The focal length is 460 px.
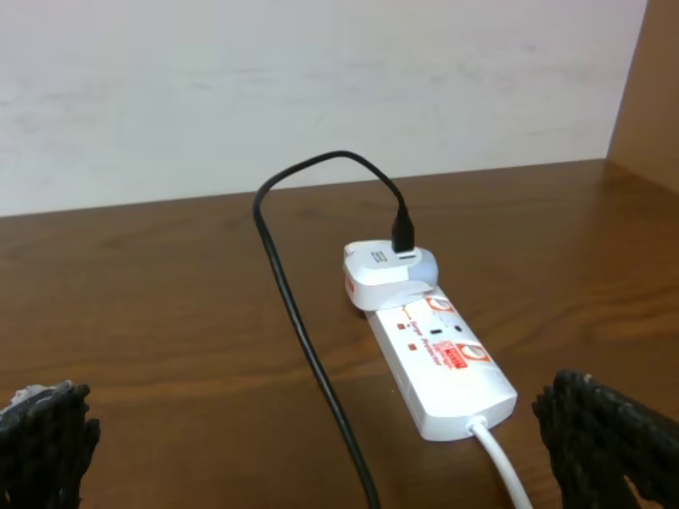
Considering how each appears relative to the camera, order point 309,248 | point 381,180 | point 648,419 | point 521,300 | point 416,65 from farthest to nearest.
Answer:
point 381,180
point 416,65
point 309,248
point 521,300
point 648,419

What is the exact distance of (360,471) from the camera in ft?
0.845

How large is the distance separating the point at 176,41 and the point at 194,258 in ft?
0.816

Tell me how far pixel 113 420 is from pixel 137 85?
38.7 cm

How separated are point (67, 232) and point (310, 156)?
1.026 feet

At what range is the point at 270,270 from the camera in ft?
1.433

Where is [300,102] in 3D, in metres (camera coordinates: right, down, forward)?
(-0.049, -0.188, 0.565)

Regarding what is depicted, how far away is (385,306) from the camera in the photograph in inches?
13.87

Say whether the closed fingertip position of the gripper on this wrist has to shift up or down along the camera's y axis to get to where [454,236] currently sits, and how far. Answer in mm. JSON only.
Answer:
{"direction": "up", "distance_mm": 53}

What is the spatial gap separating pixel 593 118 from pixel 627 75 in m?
0.065

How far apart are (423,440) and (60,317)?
31.5 centimetres

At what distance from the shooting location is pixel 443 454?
0.891 ft

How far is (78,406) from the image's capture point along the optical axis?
0.295 ft

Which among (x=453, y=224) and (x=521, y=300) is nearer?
(x=521, y=300)

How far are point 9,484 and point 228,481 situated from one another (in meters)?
0.206

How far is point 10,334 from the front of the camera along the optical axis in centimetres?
36.0

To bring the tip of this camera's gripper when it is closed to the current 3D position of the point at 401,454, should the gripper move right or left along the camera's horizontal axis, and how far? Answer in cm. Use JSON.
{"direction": "right", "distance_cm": 4.3}

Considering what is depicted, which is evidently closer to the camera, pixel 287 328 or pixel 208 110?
pixel 287 328

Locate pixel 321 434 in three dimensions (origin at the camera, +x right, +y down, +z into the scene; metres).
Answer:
(-0.011, 0.110, 0.281)

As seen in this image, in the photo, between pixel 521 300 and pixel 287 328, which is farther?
pixel 521 300

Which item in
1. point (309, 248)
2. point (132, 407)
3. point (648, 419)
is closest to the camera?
point (648, 419)

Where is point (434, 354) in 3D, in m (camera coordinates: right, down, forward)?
(0.063, 0.066, 0.311)

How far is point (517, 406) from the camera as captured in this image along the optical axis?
11.99 inches

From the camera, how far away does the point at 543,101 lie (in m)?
0.640

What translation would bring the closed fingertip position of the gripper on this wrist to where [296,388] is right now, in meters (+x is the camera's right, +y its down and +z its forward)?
(-0.022, 0.057, 0.218)

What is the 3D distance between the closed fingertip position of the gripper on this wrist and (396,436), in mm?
206

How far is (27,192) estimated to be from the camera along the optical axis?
541mm
